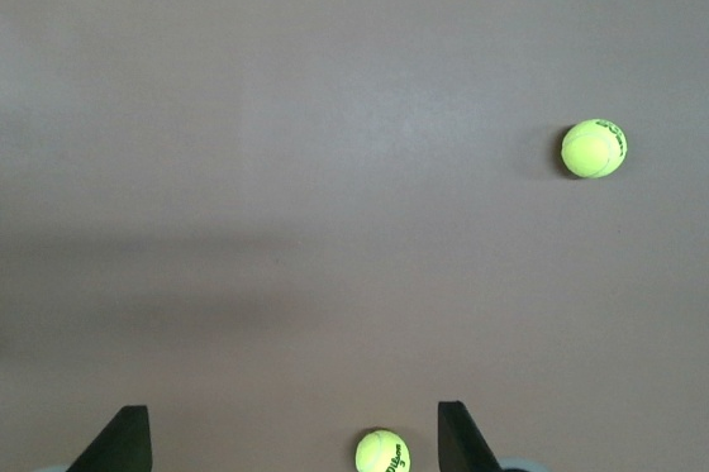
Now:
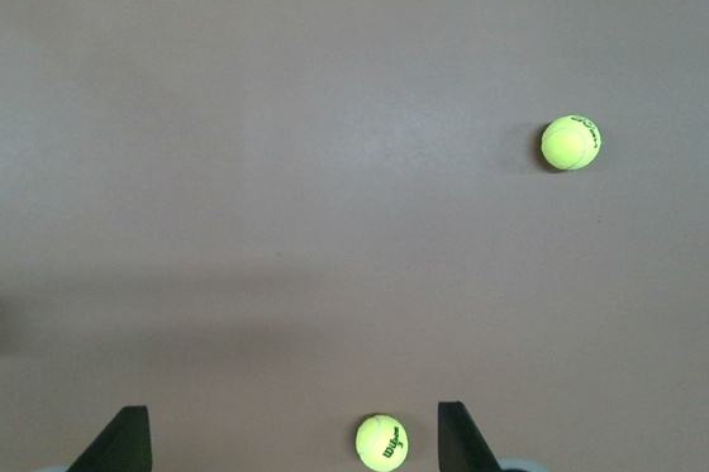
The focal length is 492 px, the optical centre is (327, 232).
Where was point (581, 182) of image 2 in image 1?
[603, 191]
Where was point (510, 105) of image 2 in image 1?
[530, 106]
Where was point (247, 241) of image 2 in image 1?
[243, 246]
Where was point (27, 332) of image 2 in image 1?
[8, 338]
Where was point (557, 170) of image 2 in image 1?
[578, 177]
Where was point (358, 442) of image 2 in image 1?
[358, 458]
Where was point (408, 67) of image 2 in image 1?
[420, 62]
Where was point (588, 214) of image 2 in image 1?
[608, 224]
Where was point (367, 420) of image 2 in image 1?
[368, 436]
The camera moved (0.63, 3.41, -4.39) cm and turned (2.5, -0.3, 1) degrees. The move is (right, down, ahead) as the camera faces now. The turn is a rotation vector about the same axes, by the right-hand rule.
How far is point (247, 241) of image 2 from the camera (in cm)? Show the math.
Match in image 1: (243, 246)
Lens distortion: small
Corrected for the turn = (243, 246) rotated by (-2.5, 0.3, -1) degrees = (246, 269)
Disparity in y = 269 − 241 = 28 px
Pixels from centre = 269 − 232 = 37 px
Depth = (focal length × move down − pixels from centre × move ahead) / disparity = (492 × 3.41 − 37 × (-4.39)) / 28 = (1677.72 − (-162.43)) / 28 = 1840.15 / 28 = 65.7 cm
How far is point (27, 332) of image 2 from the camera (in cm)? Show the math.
Match in image 1: (8, 338)
Lens distortion: small
Corrected for the turn = (8, 338) rotated by (-2.5, 0.3, -1) degrees = (10, 366)
Disparity in y = 366 − 332 = 34 px
Pixels from centre = 366 − 232 = 134 px
Depth = (focal length × move down − pixels from centre × move ahead) / disparity = (492 × 3.41 − 134 × (-4.39)) / 34 = (1677.72 − (-588.26)) / 34 = 2265.98 / 34 = 66.6 cm
